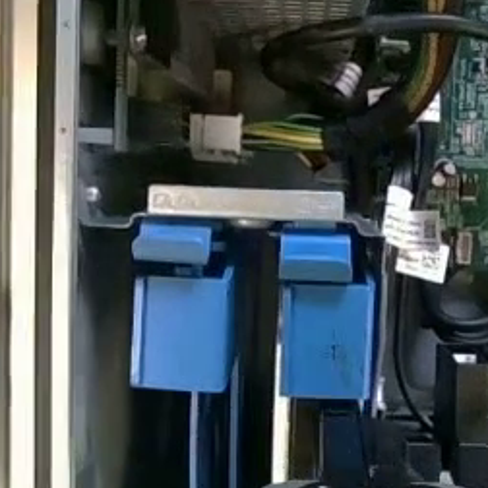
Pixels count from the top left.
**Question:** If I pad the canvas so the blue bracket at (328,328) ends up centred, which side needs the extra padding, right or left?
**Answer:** Right.

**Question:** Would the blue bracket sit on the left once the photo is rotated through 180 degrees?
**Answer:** Yes.

